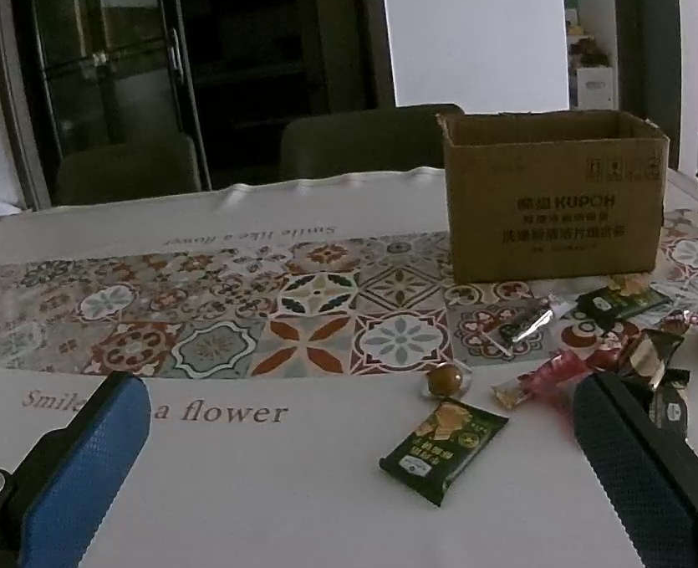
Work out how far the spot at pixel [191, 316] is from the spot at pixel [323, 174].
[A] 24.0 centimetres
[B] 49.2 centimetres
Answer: [B] 49.2 centimetres
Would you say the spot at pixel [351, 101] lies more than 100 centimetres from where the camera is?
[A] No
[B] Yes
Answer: [B] Yes
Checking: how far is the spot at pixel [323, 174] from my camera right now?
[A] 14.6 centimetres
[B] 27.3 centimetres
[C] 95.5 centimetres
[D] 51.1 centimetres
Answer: [C] 95.5 centimetres
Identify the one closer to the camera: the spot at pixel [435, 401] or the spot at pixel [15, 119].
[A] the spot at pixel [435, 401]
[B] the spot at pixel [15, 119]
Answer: [A] the spot at pixel [435, 401]
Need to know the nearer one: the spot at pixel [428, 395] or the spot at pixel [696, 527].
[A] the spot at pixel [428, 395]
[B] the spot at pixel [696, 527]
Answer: [B] the spot at pixel [696, 527]
